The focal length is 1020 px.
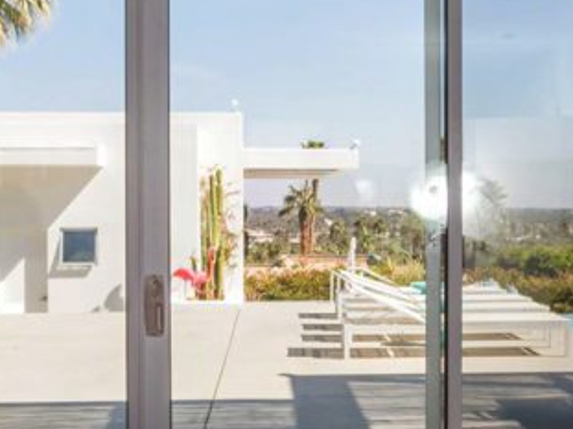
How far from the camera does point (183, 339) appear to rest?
3.75 m

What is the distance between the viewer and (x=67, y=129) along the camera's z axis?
365cm

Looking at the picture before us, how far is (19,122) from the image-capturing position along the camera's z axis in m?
3.61

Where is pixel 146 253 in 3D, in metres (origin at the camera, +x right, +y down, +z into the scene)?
(-0.51, 0.14, 3.68)

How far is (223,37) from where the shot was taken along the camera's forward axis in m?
3.75

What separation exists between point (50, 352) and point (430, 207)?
58.9 inches

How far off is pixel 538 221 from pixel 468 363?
59 centimetres

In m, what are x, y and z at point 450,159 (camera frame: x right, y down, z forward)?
(0.59, -0.20, 3.82)

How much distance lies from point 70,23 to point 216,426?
1.58 metres

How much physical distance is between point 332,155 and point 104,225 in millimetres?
883

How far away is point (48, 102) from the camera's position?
364 centimetres

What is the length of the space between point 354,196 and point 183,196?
0.64 m

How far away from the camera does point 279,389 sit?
3.83 metres

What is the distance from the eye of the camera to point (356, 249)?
3.85 metres

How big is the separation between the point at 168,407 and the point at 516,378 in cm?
130

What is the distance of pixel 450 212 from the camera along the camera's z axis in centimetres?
382

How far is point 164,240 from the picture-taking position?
370 centimetres

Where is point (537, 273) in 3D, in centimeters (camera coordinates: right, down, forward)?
(92, 22, 393)
